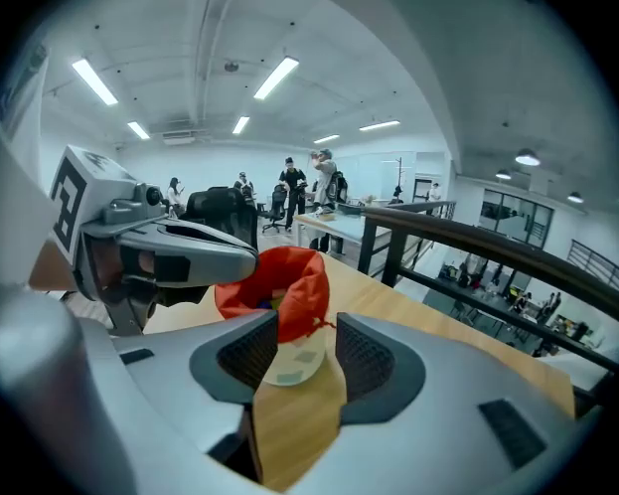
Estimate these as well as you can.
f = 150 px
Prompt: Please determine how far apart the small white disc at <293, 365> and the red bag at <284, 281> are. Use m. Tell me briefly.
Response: approx 0.16 m

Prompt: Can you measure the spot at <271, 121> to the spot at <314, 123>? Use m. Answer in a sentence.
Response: That's roughly 1.48 m.

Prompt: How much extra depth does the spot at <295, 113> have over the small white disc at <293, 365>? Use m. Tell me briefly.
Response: Just about 3.46 m.

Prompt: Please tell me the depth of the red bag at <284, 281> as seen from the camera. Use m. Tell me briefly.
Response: Approximately 0.31 m.

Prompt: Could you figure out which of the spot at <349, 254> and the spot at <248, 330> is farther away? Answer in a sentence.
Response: My answer is the spot at <349, 254>.

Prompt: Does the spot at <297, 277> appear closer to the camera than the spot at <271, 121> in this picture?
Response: Yes.

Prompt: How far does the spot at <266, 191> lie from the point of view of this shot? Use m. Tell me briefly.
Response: Around 5.13 m.

